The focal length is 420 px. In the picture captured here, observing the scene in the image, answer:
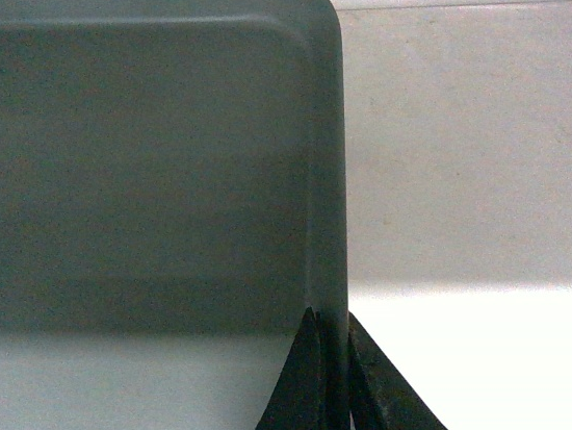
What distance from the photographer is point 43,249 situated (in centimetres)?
11.7

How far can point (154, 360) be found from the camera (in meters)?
0.101

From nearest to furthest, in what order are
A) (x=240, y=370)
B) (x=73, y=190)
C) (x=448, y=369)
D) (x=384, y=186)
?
1. (x=240, y=370)
2. (x=73, y=190)
3. (x=448, y=369)
4. (x=384, y=186)

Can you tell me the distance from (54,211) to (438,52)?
0.261m

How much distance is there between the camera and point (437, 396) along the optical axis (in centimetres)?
17.5

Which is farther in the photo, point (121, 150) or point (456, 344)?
point (456, 344)

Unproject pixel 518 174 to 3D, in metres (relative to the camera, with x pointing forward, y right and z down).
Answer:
(0.231, 0.129, -0.023)

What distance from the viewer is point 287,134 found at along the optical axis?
5.22 inches

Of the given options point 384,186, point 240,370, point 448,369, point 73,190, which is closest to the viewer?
point 240,370

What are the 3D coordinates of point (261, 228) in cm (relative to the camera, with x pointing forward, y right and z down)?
(11.8, -0.7, 0.4)

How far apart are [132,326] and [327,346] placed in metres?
0.050

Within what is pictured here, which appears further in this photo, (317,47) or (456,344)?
(456,344)

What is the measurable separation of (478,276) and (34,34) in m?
0.216

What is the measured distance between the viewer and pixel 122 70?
149 millimetres

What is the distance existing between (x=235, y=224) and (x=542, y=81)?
9.73 inches

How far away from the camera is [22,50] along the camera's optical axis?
0.512 ft

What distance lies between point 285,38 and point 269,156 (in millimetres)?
51

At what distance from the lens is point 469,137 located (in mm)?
247

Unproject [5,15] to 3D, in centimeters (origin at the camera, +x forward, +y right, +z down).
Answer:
(16.1, -10.6, -7.6)

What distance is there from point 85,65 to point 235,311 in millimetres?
108

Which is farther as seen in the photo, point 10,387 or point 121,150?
point 121,150

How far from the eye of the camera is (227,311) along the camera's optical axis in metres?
0.106

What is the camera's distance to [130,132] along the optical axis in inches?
5.35
